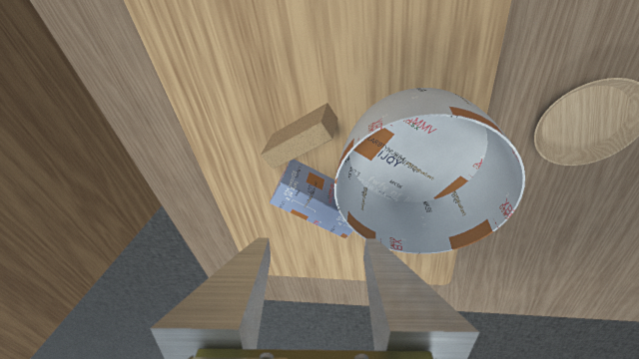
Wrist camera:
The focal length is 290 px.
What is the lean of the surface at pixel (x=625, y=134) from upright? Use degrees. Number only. 40
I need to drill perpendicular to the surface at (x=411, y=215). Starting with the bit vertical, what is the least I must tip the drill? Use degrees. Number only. 82
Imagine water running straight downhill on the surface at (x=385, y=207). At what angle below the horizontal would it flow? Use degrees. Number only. 80
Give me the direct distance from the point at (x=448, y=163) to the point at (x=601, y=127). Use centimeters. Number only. 11.3
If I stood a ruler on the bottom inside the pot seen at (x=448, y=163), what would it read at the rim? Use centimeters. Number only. 6.1
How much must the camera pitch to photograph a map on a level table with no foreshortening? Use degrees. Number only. 39
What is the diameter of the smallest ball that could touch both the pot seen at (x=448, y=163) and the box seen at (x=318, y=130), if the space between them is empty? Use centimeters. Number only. 1.1
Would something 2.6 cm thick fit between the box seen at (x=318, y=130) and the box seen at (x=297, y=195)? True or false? false
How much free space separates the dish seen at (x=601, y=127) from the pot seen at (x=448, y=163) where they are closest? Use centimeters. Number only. 2.8
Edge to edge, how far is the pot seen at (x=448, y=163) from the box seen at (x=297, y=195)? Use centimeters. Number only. 0.3
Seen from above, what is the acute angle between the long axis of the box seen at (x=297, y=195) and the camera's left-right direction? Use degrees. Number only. 27
